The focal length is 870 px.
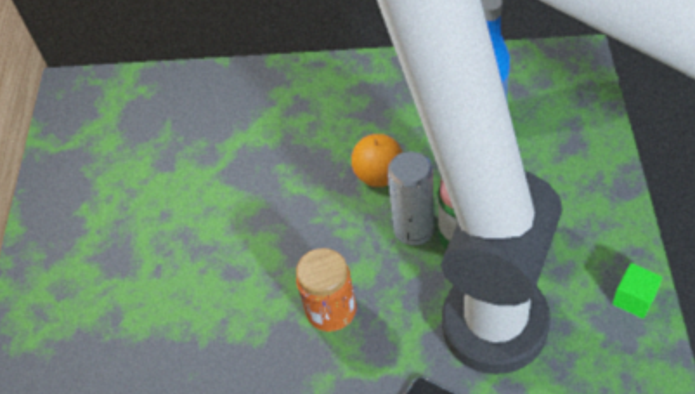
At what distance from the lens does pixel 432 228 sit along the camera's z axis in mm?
1113

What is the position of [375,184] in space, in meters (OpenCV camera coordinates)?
(0.038, -0.016, 1.160)

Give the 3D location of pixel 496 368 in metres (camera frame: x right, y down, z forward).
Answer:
(0.172, 0.199, 0.990)

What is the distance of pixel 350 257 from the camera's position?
3.688ft

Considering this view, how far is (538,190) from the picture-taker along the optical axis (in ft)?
2.831

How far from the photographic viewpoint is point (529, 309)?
101.3 centimetres

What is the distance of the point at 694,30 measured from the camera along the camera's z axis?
20.74 inches

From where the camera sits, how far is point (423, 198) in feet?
3.428

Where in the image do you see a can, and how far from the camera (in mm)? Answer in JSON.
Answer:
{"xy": [411, 197], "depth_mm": 1035}

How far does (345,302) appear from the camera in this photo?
3.358 ft

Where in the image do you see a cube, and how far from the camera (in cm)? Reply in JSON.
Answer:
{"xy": [636, 290], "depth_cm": 100.5}

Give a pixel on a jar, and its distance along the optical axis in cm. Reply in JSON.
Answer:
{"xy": [326, 288], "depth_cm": 98.6}

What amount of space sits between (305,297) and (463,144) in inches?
13.62

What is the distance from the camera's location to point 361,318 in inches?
42.15
